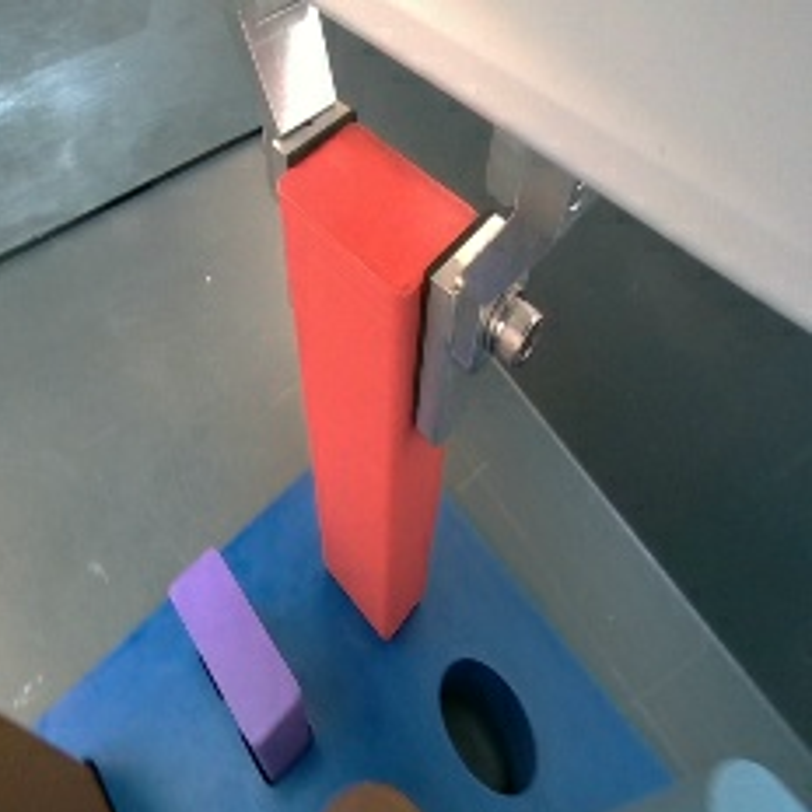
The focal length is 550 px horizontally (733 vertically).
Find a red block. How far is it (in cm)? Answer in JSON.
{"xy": [362, 225], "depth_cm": 11.9}
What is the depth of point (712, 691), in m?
0.278
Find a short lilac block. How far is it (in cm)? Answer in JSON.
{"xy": [264, 694], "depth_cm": 17.7}
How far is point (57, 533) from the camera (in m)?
0.311
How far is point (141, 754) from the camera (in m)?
0.217
